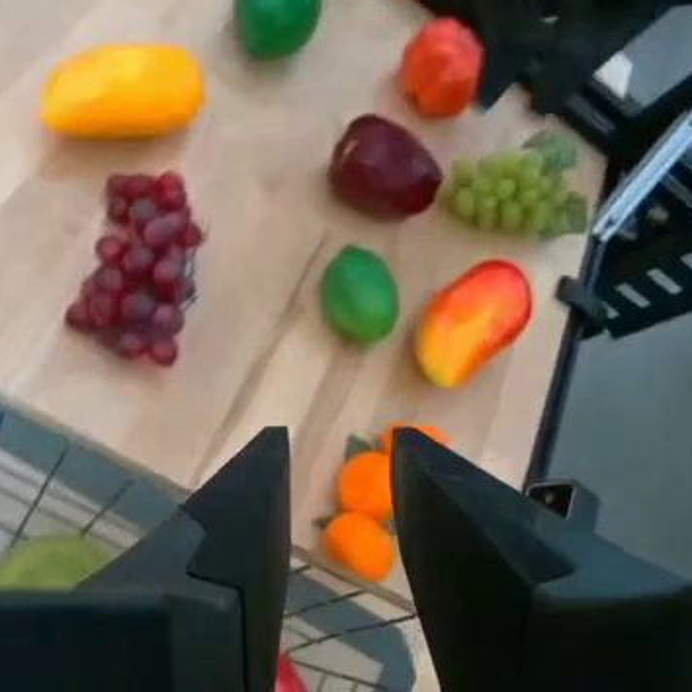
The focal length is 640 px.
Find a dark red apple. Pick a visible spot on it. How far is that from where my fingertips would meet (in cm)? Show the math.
Where the fingertips would meet: at (343, 457), depth ≈ 11.0 cm
Dark red apple: at (386, 174), depth ≈ 46.5 cm
Ahead = object depth − fingertip depth = 46.5 − 11.0 = 35.5 cm
Right of the fingertips ≈ 6.4 cm
Down from the fingertips ≈ -14.5 cm
Distance = √(ahead² + right² + down²) = √(35.5² + 6.4² + (-14.5)²) = 38.9 cm
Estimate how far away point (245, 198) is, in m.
0.464
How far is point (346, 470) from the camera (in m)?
0.407
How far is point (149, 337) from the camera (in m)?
0.370
